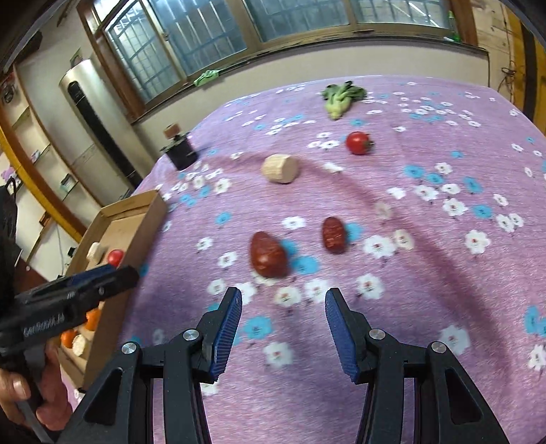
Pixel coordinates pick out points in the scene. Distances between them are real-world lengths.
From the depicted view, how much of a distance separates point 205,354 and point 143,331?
17.4 centimetres

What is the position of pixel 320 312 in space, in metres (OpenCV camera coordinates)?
(0.033, 0.064, 0.143)

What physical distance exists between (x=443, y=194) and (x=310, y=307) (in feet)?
0.54

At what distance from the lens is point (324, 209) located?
0.21 metres

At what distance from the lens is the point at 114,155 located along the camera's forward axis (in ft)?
4.77

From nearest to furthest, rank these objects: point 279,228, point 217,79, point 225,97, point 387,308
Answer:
point 387,308
point 279,228
point 217,79
point 225,97

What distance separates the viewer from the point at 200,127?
1.889ft

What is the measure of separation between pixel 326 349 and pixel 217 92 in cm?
158.6

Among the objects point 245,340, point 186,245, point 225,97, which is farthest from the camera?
point 225,97

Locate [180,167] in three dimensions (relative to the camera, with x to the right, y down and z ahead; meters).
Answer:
(-0.187, -0.113, 0.407)

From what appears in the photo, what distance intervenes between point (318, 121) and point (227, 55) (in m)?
1.46

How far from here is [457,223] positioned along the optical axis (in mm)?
140

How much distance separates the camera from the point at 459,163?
180 mm

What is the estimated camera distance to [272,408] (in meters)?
0.10

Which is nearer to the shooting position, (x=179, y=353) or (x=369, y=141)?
(x=179, y=353)

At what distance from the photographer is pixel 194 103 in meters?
1.40

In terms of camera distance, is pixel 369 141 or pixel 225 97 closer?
pixel 369 141

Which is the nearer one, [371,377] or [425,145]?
[371,377]

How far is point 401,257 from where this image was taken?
145 mm

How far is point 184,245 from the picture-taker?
247 millimetres

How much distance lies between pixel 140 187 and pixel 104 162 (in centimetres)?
183.1

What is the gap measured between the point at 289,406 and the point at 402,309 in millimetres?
99

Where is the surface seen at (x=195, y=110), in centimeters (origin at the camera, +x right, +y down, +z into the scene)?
(-59.2, -85.4, 145.2)
